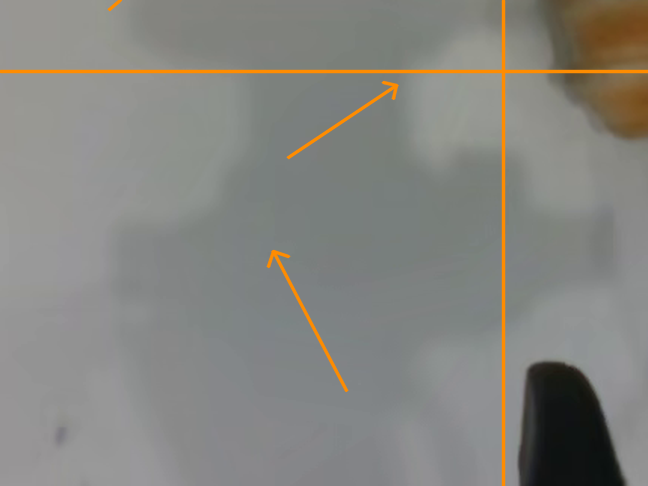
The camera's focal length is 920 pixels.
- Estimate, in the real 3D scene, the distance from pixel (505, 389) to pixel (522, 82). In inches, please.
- 4.0in
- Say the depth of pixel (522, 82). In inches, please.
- 11.4in
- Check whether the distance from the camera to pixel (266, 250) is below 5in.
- no
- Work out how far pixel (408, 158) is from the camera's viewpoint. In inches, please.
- 11.6in
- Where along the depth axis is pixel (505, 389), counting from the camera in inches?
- 12.1in
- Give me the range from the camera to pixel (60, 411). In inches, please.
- 12.2in
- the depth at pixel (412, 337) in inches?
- 12.0in
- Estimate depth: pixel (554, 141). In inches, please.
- 11.5in
